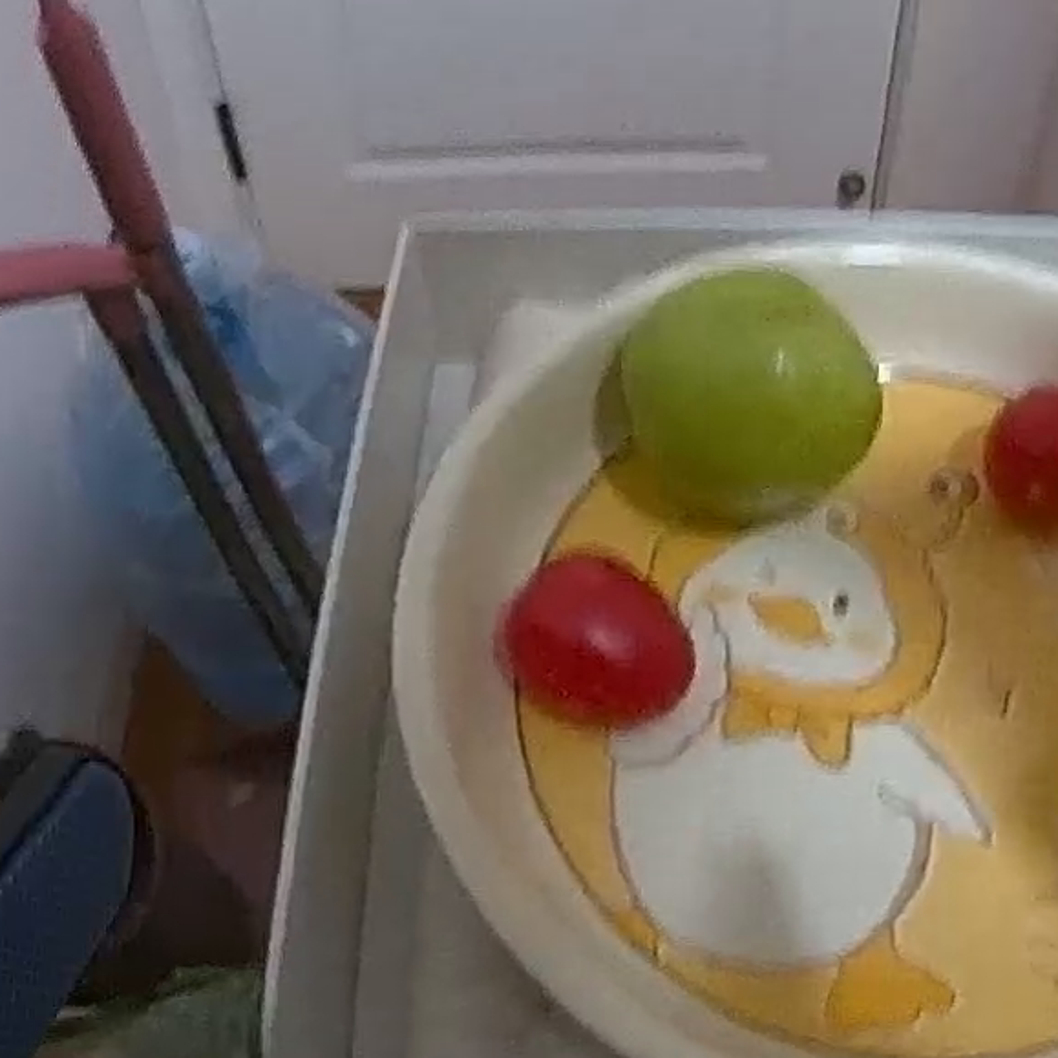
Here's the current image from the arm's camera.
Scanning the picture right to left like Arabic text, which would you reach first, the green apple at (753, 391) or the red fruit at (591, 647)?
the green apple
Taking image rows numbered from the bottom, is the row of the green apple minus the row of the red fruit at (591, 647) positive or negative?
positive
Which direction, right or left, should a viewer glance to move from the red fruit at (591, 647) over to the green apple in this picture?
right
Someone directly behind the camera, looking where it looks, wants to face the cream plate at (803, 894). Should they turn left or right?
right
